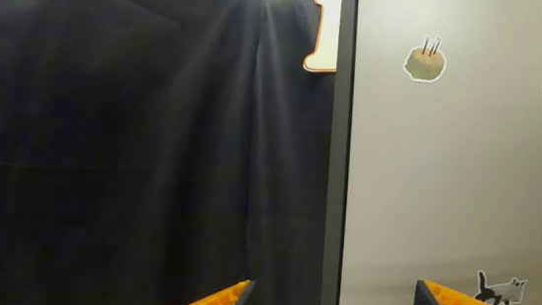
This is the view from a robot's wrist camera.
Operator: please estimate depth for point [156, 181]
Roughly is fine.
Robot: roughly 654 millimetres
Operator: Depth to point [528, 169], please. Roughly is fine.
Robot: roughly 195 millimetres
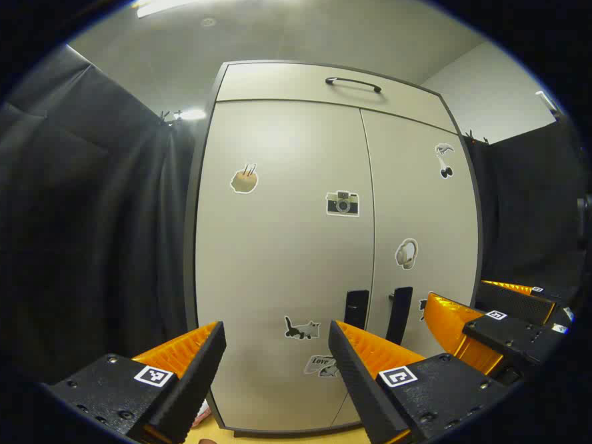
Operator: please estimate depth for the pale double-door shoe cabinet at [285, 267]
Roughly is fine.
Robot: roughly 265 millimetres
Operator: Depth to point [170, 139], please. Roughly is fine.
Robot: roughly 854 millimetres
